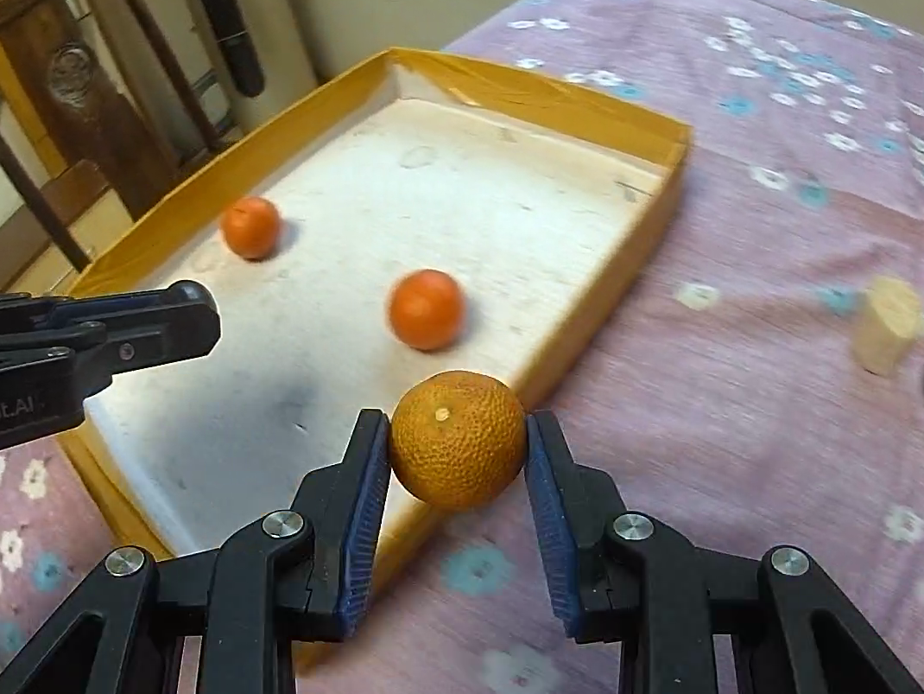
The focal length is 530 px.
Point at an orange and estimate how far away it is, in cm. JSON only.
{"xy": [456, 449], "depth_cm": 10.6}
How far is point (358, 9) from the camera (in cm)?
170.7
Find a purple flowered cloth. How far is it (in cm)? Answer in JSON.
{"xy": [840, 164], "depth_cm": 27.1}
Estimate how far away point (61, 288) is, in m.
1.150
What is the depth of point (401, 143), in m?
0.344
